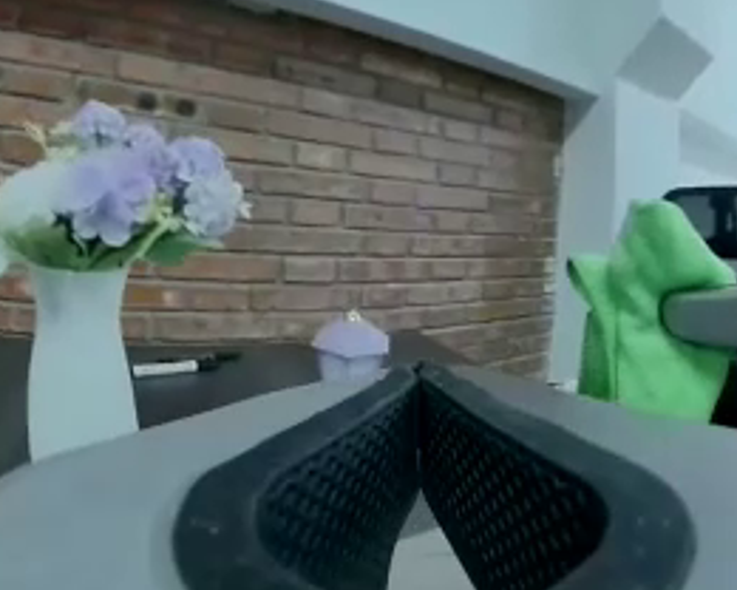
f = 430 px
depth order the cloth at x=644, y=313 vs the spot at x=517, y=174 - farther: The spot at x=517, y=174.
depth at the spot at x=670, y=15: 32.3 inches.
sensor-to-spot at x=367, y=489 distance: 3.9 inches.
line length the spot at x=520, y=24 to the spot at x=670, y=15: 18.1 inches.
farther from lens, the spot at x=418, y=424 or the spot at x=202, y=60: The spot at x=202, y=60.
